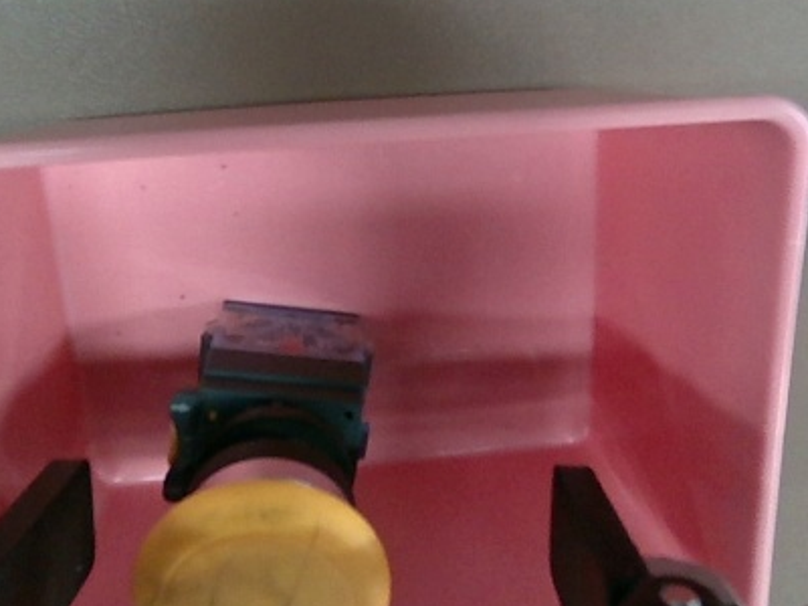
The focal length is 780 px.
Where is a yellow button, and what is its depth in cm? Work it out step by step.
Position in the image: (261, 576)
Endpoints: (134, 581), (388, 581)
Apparent size = 388 - 134 = 254 px
True size ≈ 3.7 cm
Distance from the camera = focal length * true size / apparent size = 780 * 3.7 / 254 = 11.4 cm
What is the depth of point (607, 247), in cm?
18.5
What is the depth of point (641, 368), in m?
0.17
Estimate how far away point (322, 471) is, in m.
0.12
